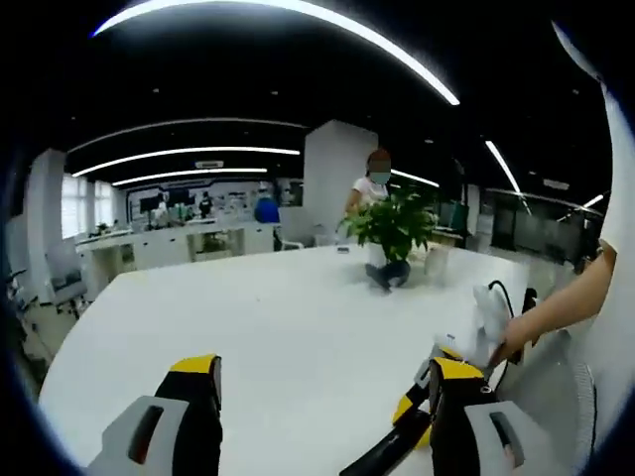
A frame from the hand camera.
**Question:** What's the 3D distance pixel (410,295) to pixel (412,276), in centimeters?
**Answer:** Straight line: 19 cm.

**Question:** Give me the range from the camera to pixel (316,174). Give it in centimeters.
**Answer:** Depth: 276 cm.

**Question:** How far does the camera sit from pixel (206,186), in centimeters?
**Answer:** It's 340 cm away.

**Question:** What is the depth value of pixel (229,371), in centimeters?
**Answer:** Its depth is about 31 cm.

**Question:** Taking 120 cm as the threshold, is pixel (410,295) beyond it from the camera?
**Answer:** No

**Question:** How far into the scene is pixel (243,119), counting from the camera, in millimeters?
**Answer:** 2240 mm.

